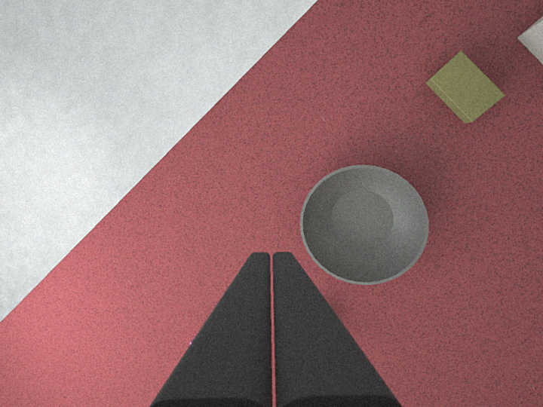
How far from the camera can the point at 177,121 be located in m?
1.225

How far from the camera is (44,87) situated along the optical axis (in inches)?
54.37

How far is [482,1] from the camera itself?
0.925ft

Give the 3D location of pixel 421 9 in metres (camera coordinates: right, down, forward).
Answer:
(0.139, -0.181, 0.296)

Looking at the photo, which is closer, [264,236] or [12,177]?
[264,236]

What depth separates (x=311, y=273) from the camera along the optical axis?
1.241ft

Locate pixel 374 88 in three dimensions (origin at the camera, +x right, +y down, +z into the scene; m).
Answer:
(0.104, -0.116, 0.321)

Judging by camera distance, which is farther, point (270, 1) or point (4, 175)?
point (4, 175)

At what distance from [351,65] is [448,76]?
0.091 m

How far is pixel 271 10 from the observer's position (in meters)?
1.048

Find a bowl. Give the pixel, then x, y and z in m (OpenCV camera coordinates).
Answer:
[364, 224], at (0.101, 0.023, 0.345)

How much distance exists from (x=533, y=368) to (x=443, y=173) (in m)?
0.222

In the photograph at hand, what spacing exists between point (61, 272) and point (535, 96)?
639 mm

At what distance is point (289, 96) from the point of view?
13.64 inches

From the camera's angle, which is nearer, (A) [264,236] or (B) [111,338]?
(A) [264,236]

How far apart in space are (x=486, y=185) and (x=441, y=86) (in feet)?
0.351

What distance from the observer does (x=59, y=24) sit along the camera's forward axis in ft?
4.261

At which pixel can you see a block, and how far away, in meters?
(464, 88), 0.277 meters

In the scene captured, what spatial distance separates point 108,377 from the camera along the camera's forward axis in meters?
0.514
